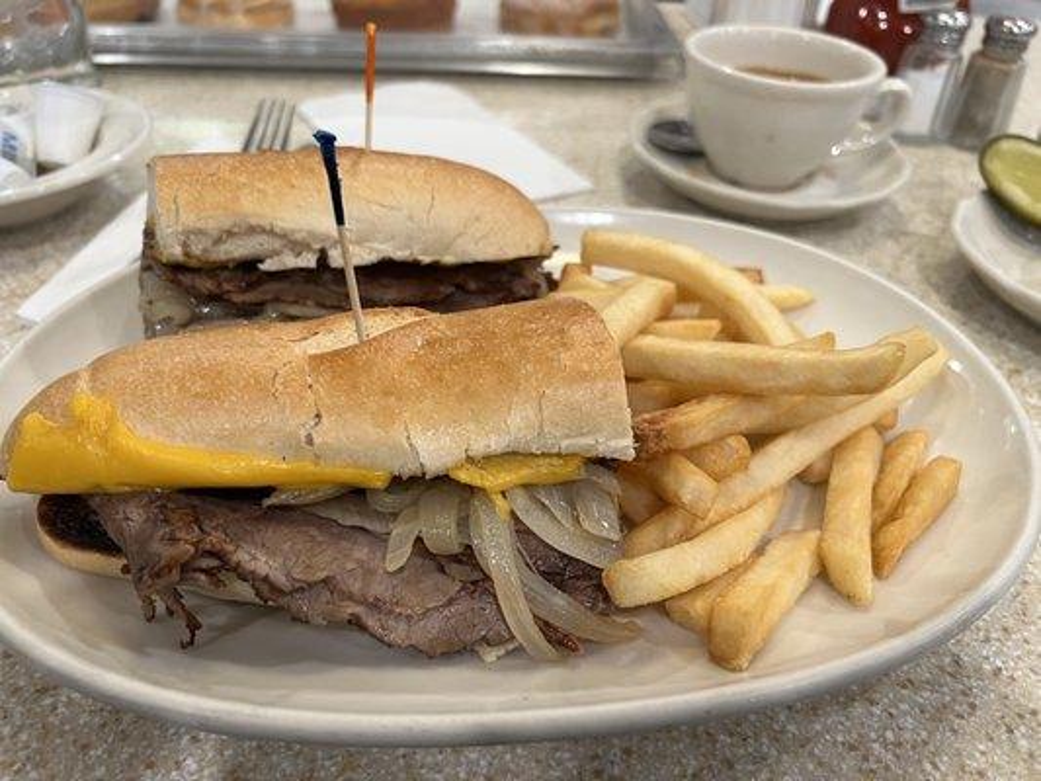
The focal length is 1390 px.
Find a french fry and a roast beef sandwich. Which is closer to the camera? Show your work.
French fry: at (760, 368), depth ≈ 43.1 cm
Roast beef sandwich: at (297, 246), depth ≈ 50.1 cm
Depths: 43.1 < 50.1
Closer: french fry
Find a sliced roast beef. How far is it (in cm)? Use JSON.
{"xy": [315, 571], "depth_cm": 39.1}
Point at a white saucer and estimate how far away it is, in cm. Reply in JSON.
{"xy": [774, 205], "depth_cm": 64.0}
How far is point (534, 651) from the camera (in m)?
0.39
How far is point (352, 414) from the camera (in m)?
0.40
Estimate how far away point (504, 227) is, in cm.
52.5
